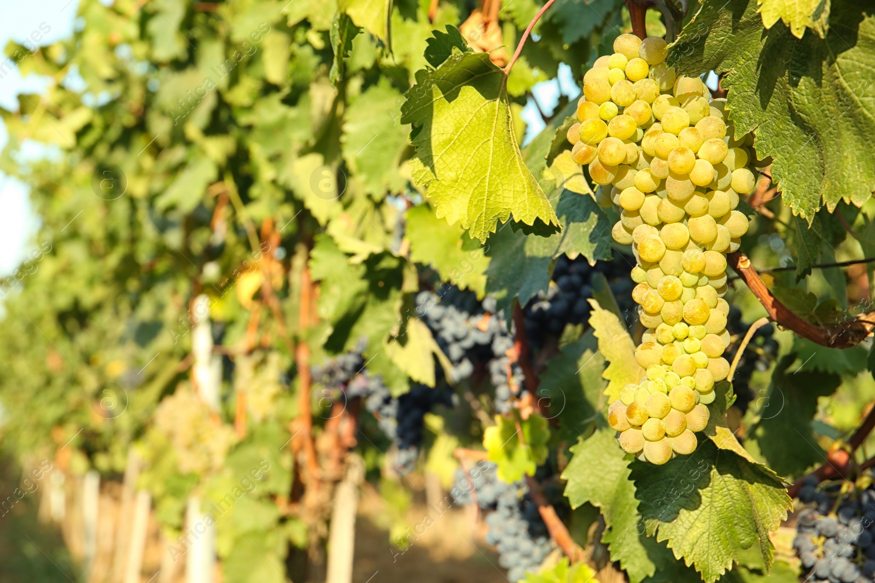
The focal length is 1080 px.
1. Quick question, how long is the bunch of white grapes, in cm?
about 22.2 cm
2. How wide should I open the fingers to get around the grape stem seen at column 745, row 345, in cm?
about 0.4 cm
